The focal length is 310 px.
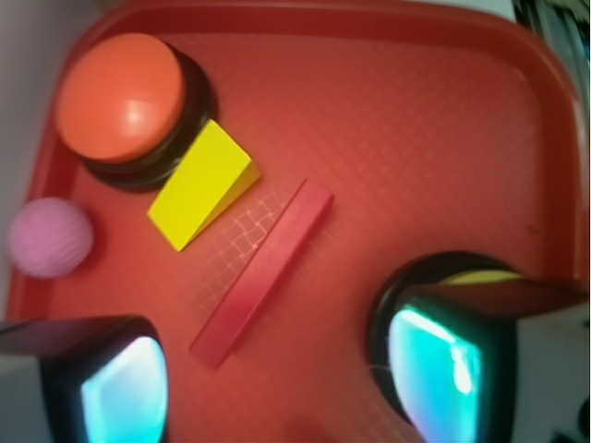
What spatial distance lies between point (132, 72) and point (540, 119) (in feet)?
0.727

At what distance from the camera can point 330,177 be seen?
0.165m

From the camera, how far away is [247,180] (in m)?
0.157

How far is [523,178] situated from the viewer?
156mm

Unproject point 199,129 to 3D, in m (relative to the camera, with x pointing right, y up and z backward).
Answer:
(-0.042, 0.051, -0.159)

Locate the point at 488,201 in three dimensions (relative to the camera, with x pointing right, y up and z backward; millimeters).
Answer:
(110, 13, -156)

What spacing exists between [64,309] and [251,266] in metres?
0.125

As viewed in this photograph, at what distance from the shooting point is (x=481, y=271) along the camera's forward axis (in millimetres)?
125

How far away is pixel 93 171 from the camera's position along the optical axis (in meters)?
0.163

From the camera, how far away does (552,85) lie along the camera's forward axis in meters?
0.152

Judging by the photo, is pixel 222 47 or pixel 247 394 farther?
pixel 222 47

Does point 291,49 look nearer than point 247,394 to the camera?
No

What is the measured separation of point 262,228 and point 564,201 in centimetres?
15.8

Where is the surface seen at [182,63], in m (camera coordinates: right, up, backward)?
(-0.051, 0.085, -0.155)

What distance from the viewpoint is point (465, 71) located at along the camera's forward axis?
167 mm

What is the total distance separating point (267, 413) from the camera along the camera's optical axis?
0.502ft

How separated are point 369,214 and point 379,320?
2.13 inches

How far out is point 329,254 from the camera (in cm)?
16.0

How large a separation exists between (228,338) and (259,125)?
0.115 meters

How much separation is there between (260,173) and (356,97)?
70 mm
